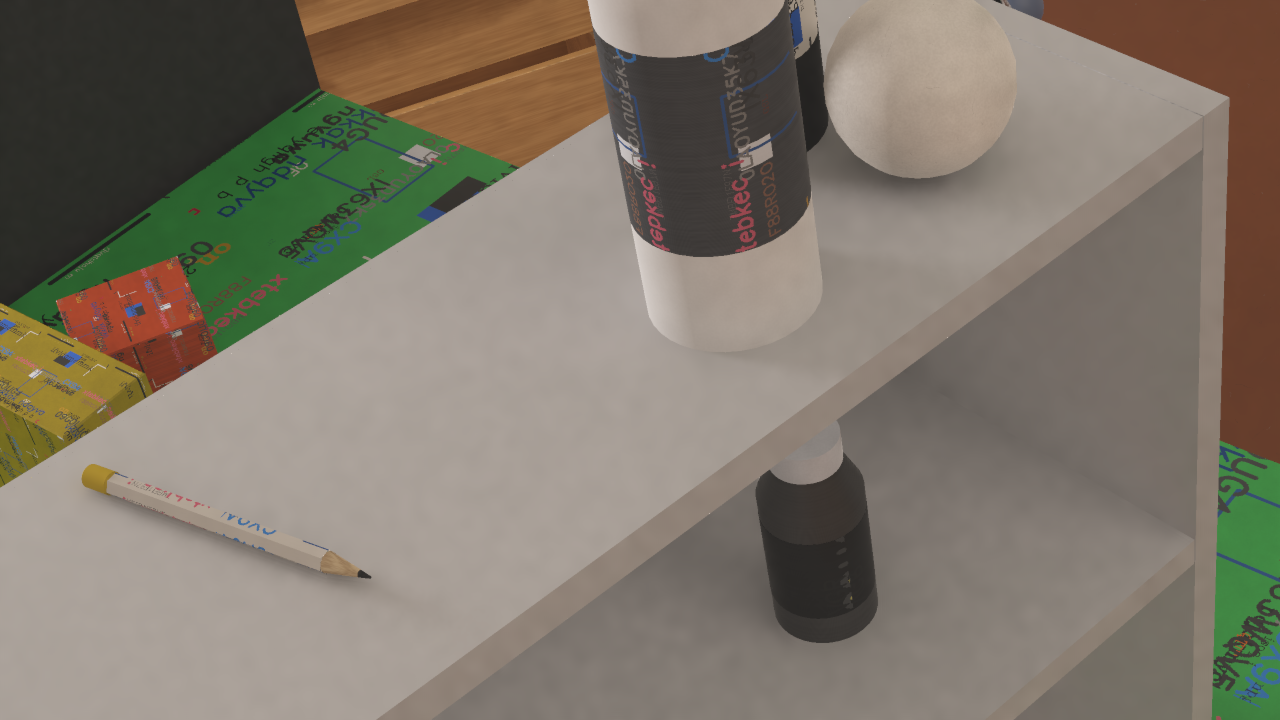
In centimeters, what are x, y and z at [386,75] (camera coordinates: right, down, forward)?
(-30.7, -34.4, 261.6)

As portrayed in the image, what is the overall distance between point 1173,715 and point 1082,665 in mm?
54

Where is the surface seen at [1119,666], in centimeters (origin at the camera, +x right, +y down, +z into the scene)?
(22.3, 14.2, 100.4)

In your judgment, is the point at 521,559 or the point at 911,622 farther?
the point at 911,622

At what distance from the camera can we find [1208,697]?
982mm

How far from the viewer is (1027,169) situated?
761 mm

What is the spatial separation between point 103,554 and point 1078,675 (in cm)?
52.7

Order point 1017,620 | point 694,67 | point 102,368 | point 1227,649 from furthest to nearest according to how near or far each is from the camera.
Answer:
point 1227,649, point 102,368, point 1017,620, point 694,67

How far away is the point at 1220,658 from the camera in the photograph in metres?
1.149

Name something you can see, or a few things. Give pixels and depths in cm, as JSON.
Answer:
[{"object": "bottle", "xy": [818, 541], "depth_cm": 85.5}, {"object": "pencil", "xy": [218, 522], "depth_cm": 67.4}]

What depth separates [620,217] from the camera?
30.54 inches

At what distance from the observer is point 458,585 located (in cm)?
64.8

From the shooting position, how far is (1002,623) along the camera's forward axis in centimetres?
88.7

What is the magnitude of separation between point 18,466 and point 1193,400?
573 mm

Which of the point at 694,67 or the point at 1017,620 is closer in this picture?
the point at 694,67

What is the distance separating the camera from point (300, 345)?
0.748 metres

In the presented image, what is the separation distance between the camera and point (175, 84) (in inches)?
64.04

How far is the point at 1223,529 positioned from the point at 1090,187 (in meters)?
0.525
